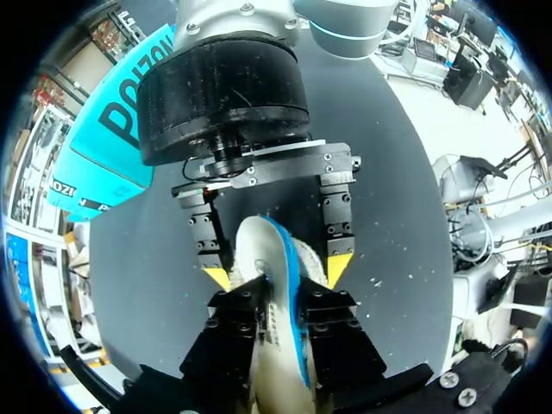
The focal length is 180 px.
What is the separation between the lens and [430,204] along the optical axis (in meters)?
0.150

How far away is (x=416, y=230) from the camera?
0.148 m

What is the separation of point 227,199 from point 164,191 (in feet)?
0.353

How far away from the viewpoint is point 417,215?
15.1cm

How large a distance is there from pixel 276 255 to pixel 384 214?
4.59 inches

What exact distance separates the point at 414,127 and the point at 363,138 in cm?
8.7

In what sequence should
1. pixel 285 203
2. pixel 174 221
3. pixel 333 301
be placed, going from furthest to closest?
pixel 174 221
pixel 285 203
pixel 333 301

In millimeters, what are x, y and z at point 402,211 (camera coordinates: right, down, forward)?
(122, 0, 155)

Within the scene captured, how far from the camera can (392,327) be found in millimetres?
129

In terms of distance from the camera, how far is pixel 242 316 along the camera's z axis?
71 millimetres

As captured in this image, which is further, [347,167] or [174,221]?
[174,221]

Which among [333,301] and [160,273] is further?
[160,273]

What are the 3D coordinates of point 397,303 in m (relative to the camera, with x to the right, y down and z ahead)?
(0.113, 0.089, 0.135)

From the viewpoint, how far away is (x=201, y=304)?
0.170 meters

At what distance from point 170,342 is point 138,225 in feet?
0.581

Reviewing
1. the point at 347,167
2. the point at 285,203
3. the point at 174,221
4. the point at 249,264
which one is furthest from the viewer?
the point at 174,221

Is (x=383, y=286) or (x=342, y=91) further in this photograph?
(x=342, y=91)

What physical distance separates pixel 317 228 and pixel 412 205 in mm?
106

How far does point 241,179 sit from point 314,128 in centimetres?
13.3

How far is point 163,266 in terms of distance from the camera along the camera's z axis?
0.189 meters

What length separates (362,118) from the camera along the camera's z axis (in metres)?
0.188

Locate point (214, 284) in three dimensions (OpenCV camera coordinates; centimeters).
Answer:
(-7.1, 7.6, 17.3)

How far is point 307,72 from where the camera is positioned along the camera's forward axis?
0.736 ft
